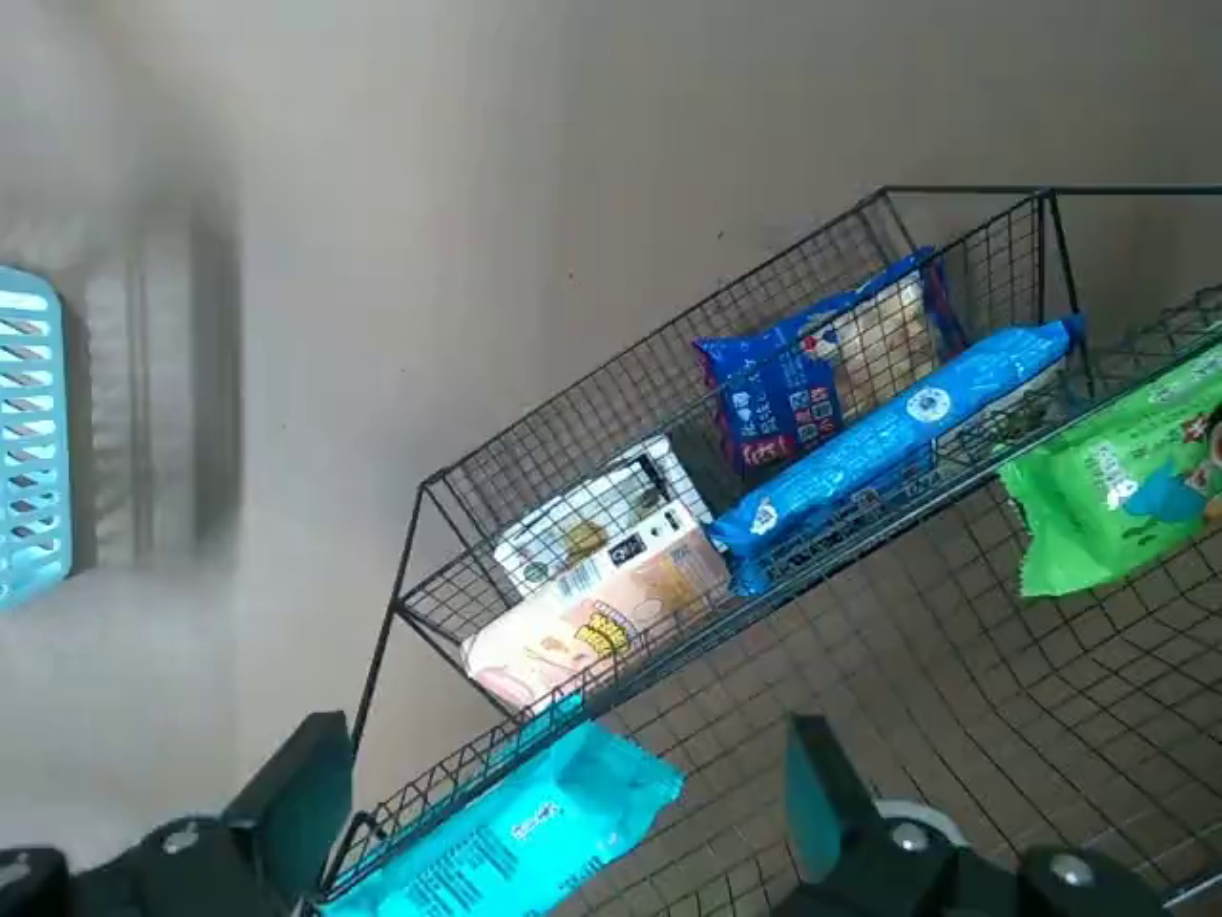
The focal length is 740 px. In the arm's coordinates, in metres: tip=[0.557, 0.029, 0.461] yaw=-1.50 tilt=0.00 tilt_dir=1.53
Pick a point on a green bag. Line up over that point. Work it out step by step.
Green bag: at (1129, 476)
Spot straight below the gripper: (606, 473)
Offset right in the picture ≈ 0.159 m
Offset up in the picture ≈ 0.042 m
Picture right, in the arm's axes = (cos(yaw), sin(yaw)) = (cos(-1.50), sin(-1.50)) = (0.071, -0.997)
Picture up, in the arm's axes = (-sin(yaw), cos(yaw)) = (0.997, 0.071)
Move = offset right × picture right + offset up × picture up = 0.159 × (0.071, -0.997) + 0.042 × (0.997, 0.071) = (0.053, -0.156) m
Target = tip + move = (0.557, 0.029) + (0.053, -0.156) = (0.610, -0.127) m
Length of the move = √(0.053² + (-0.156)²) = 0.165 m
Already lined up (within 0.02 m)? 0.165 ≥ 0.02, so no
